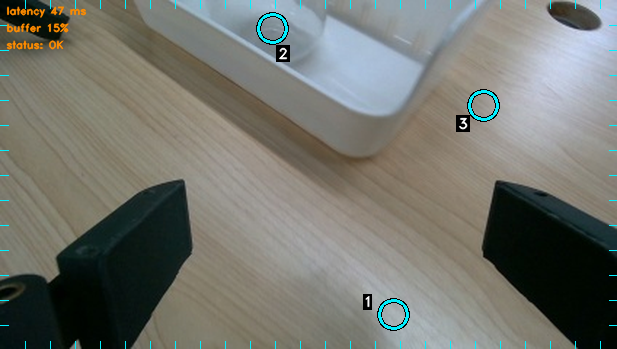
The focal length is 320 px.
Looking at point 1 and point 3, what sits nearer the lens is point 1.
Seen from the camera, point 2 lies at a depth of 0.25 metres.
